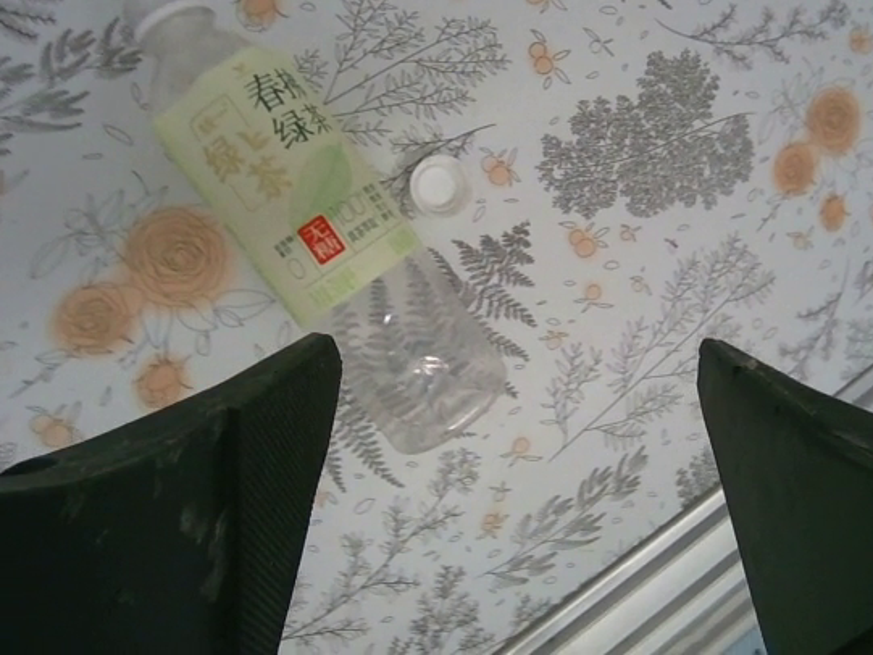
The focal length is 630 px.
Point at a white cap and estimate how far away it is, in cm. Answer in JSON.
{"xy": [436, 186], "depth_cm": 30.8}
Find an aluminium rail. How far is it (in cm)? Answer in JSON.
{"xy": [691, 570], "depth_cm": 36.6}
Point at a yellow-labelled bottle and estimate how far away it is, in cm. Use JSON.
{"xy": [291, 181], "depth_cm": 23.7}
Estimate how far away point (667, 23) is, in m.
0.343
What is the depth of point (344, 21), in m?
0.295
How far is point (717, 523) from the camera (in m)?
0.370
